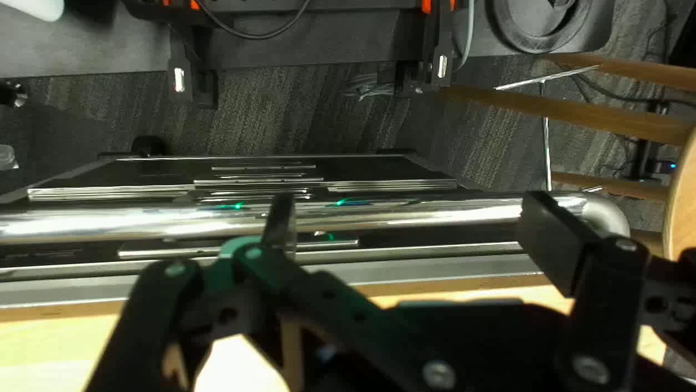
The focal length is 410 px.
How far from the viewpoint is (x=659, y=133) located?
60.5 cm

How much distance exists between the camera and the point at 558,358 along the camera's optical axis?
0.070 metres

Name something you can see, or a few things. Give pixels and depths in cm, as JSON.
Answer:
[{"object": "rail", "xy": [379, 215], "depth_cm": 38.3}]

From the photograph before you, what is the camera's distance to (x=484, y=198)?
0.409m

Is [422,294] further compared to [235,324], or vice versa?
[422,294]

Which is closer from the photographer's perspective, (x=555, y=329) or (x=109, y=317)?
(x=555, y=329)

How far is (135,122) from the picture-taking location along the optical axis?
1062mm

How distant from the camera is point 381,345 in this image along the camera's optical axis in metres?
0.073

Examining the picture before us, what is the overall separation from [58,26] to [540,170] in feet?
4.397

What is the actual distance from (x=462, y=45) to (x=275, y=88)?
761 mm

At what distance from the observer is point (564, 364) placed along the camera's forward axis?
69 mm

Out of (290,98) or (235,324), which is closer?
(235,324)

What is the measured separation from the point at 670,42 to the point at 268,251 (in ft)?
5.783

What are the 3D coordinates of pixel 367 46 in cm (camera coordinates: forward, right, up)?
(40.8, 1.9, 15.0)

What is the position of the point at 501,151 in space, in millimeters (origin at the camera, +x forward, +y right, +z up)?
(1303, 491, 144)

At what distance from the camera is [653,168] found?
4.798 ft

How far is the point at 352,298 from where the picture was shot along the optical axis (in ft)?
0.283

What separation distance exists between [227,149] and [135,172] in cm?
40.6
